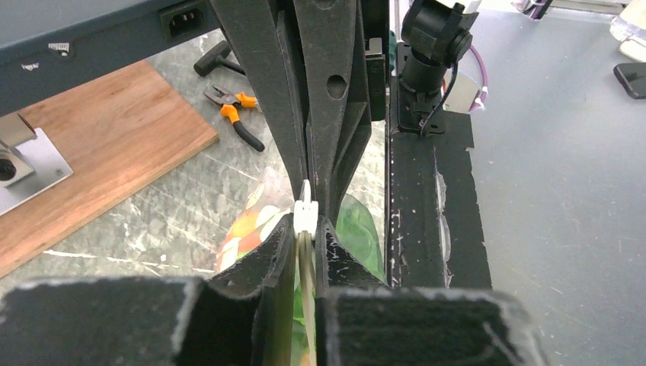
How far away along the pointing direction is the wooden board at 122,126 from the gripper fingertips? Roughly 10.3 in.
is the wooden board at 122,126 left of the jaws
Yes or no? Yes.
